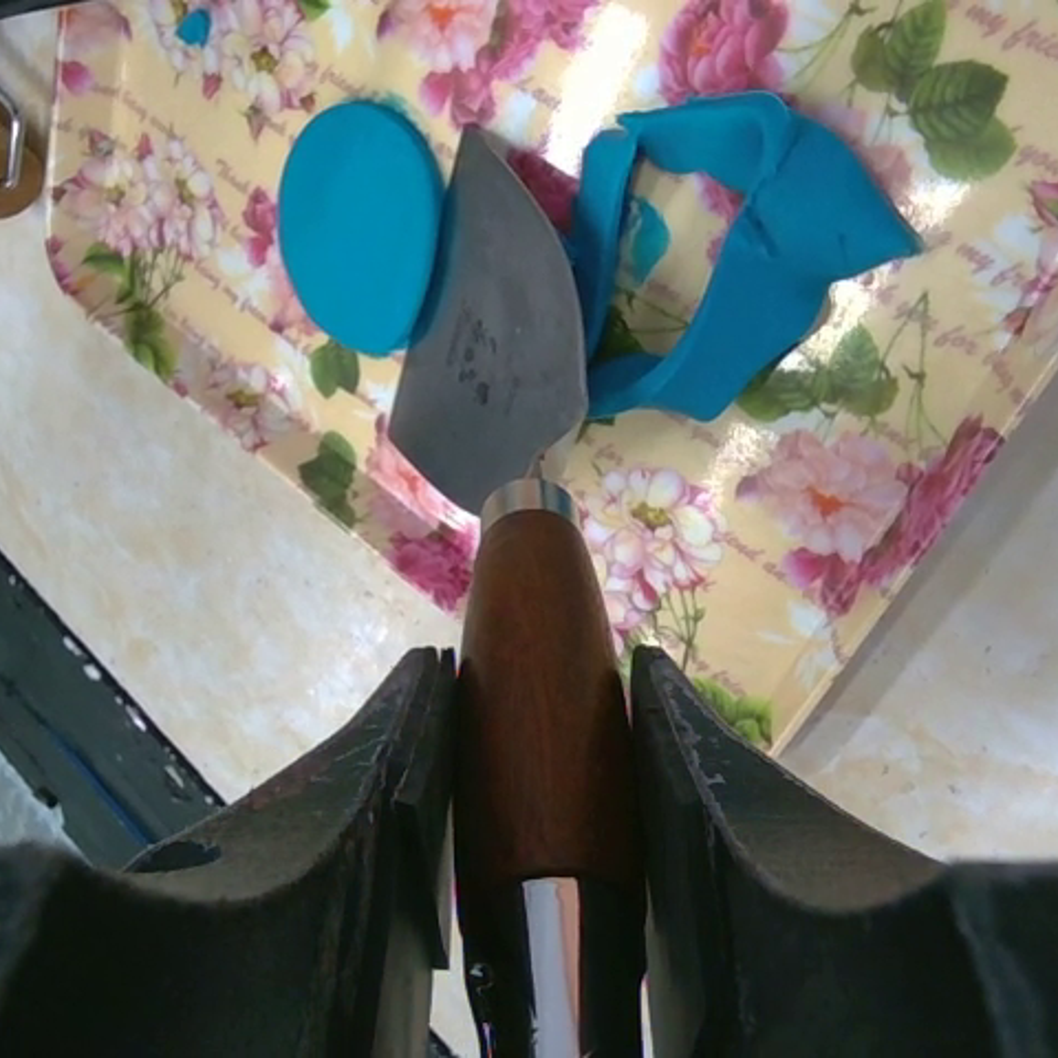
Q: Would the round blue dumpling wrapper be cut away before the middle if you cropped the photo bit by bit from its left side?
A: yes
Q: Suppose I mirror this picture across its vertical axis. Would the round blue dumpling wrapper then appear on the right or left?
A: right
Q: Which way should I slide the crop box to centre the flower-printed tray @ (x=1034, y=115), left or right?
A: right
